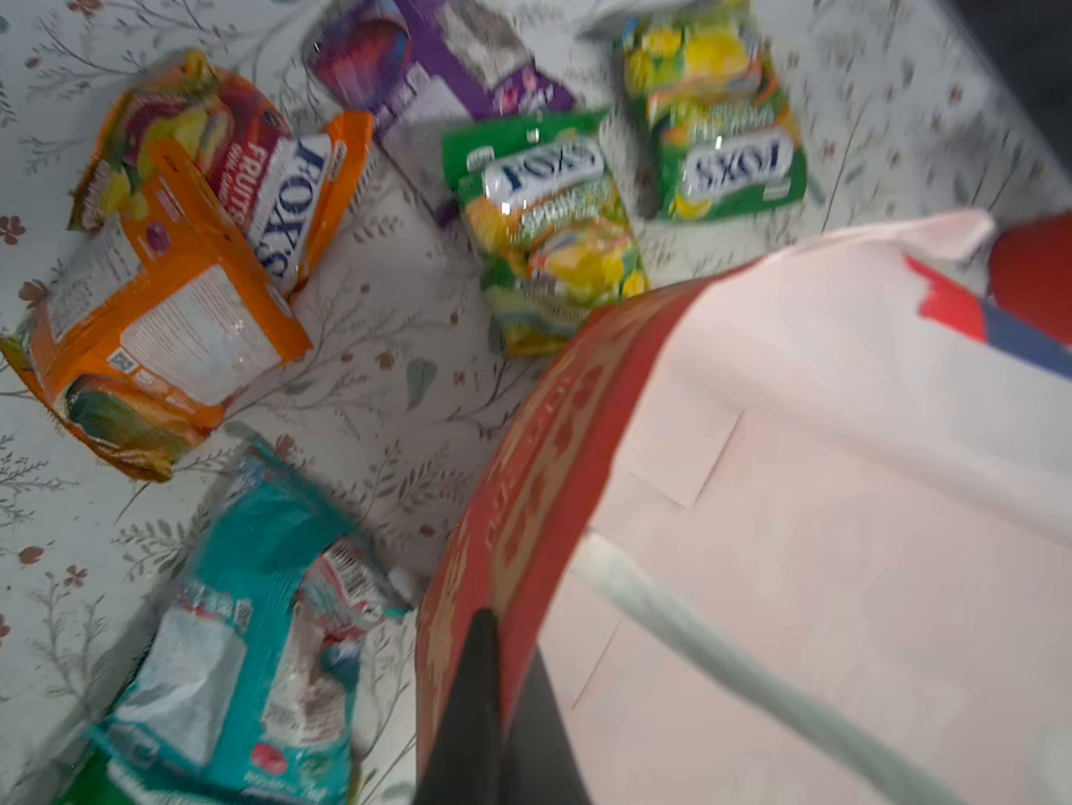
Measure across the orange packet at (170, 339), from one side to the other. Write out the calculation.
Real size ≈ 10.9 cm
Edges: (85, 245), (228, 403)
Apparent size = √((228 - 85)² + (403 - 245)²) = 213 px
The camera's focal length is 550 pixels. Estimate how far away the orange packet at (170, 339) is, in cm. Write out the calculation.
Depth = focal length · real size / apparent size = 550 · 10.9 / 213 = 28.1 cm
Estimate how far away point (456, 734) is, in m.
0.067
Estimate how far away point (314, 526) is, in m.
0.305
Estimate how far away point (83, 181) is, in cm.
32.3
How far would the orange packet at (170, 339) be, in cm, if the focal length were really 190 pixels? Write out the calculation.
Depth = focal length · real size / apparent size = 190 · 10.9 / 213 = 9.7 cm
